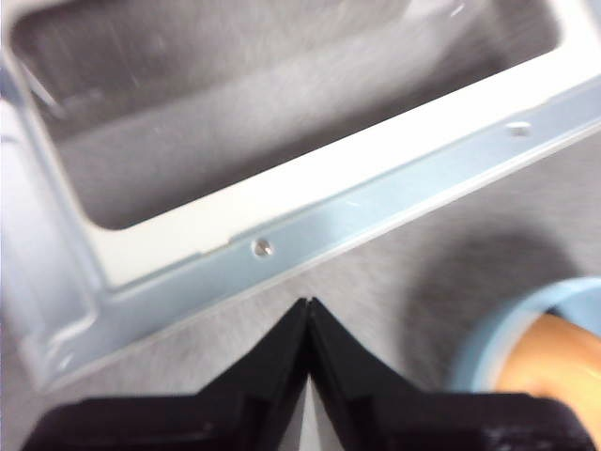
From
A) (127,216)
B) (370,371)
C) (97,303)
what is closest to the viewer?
(370,371)

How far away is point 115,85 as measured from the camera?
0.660 feet

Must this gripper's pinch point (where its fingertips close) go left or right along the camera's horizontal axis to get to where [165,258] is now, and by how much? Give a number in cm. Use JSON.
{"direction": "left", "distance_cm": 5.2}

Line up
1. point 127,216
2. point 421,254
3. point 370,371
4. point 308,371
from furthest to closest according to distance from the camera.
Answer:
point 421,254
point 127,216
point 308,371
point 370,371

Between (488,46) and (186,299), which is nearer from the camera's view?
(186,299)

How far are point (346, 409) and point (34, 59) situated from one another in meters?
0.210

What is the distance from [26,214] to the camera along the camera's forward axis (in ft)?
0.482

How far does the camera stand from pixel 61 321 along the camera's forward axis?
0.145m

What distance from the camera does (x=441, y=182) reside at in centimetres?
17.7

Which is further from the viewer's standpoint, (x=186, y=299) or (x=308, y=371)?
(x=186, y=299)

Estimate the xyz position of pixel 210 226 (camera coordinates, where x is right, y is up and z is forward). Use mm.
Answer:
(-36, 0, 160)

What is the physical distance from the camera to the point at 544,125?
192 millimetres

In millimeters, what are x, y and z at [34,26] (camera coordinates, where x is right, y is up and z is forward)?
(-126, 92, 196)

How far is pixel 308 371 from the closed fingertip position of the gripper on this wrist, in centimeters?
1.3

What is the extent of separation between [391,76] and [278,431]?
19.6cm

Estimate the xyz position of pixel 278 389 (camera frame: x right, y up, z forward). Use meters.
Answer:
(-0.005, -0.031, 0.080)

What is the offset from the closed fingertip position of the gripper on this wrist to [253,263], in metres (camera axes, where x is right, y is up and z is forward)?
(-0.021, 0.016, 0.037)

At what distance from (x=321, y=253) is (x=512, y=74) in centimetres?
12.1

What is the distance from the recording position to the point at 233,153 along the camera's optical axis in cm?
21.0

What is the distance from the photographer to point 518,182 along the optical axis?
0.781 ft

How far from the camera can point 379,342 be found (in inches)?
8.47

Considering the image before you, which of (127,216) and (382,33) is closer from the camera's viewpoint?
(127,216)

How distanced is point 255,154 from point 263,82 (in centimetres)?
3.7

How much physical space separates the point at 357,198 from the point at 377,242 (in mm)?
56

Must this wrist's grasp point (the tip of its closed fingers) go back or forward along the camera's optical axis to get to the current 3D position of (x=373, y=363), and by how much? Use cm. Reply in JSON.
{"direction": "back", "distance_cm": 3.3}

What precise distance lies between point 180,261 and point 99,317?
0.107ft

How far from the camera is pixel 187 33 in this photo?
20.9 centimetres
